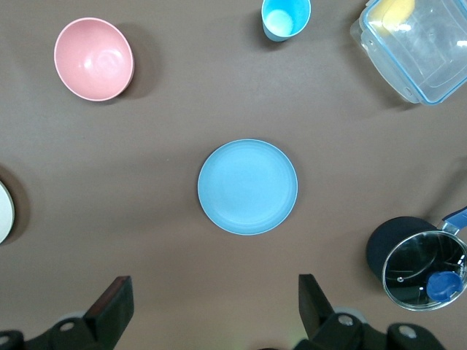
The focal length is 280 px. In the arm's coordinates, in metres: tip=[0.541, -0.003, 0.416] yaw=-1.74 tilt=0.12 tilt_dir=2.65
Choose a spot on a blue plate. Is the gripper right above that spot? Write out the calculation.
Blue plate: pixel (246, 181)
Spot straight below the gripper: (235, 159)
Gap right in the image ≈ 0.023 m
Gap up in the image ≈ -0.048 m
Image right, in the arm's axes = (cos(yaw), sin(yaw)) = (cos(-1.74), sin(-1.74)) = (-0.168, -0.986)
Image up, in the arm's axes = (-sin(yaw), cos(yaw)) = (0.986, -0.168)
Move = gap right * image right + gap up * image up = 0.023 * (-0.168, -0.986) + (-0.048) * (0.986, -0.168) = (-0.051, -0.015) m
New position = tip + move = (0.541, -0.003) + (-0.051, -0.015) = (0.490, -0.018) m
Length of the move = sqrt((-0.051)^2 + (-0.015)^2) = 0.053 m
Lined up (within 0.02 m)? 0.053 >= 0.02, so no
